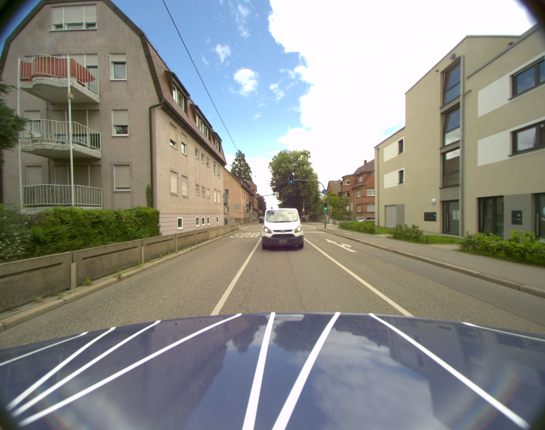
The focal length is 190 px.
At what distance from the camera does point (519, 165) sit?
9.29 meters

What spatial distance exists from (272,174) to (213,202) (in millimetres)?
32471

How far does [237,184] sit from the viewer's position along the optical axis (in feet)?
114

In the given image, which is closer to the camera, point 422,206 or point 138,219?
point 138,219

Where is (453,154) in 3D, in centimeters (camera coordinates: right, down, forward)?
(1291, -452, 1376)

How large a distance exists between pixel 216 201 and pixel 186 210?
6.88 meters

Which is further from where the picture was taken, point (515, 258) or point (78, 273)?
point (515, 258)

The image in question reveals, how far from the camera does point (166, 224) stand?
10.7m

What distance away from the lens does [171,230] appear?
11231 mm

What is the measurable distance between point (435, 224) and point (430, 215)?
739mm

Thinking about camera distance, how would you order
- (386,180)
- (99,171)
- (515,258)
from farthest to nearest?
1. (386,180)
2. (99,171)
3. (515,258)

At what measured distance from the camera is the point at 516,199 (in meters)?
9.41

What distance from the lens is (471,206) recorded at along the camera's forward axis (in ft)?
38.0

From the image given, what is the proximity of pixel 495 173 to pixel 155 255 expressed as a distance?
17.0 metres

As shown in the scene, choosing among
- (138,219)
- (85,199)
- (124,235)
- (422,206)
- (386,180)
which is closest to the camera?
(124,235)

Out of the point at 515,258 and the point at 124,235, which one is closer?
the point at 515,258

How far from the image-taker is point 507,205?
9.79 m

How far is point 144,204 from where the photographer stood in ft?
32.2

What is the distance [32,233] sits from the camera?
190 inches

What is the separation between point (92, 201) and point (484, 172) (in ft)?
68.8

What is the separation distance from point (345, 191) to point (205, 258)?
1495 inches

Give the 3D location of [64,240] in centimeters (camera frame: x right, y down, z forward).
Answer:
(-573, 65, 524)

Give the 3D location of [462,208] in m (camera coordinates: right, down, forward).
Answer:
(11.84, -0.57, 12.02)
